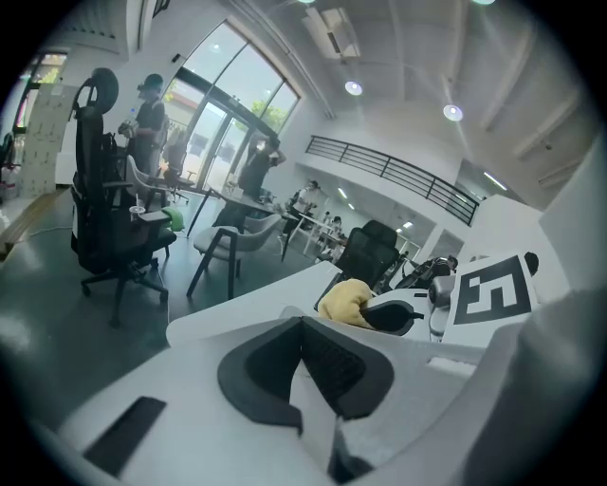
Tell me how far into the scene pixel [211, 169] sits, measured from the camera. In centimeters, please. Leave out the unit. 327.3
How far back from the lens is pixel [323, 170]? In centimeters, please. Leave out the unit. 469.1
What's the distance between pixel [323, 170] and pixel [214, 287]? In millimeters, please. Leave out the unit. 4900
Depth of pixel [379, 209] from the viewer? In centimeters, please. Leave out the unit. 493.4
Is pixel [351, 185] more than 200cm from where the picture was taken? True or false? True.
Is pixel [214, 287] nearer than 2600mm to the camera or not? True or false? True.
